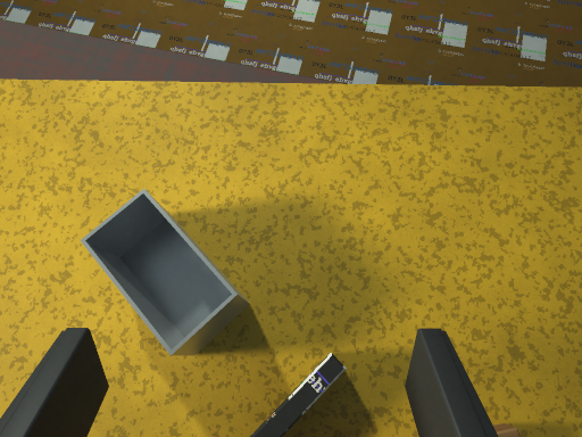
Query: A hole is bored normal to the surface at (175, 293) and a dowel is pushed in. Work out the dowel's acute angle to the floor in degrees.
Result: 90 deg.
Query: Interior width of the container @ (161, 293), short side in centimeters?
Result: 3.4 cm.
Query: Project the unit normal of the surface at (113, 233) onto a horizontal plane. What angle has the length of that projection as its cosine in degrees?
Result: 0 deg.
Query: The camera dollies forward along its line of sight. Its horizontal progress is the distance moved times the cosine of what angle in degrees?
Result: 72 deg.
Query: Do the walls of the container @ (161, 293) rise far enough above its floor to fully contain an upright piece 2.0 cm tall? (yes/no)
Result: Yes.
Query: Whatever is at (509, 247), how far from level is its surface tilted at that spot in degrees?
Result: 0 deg.
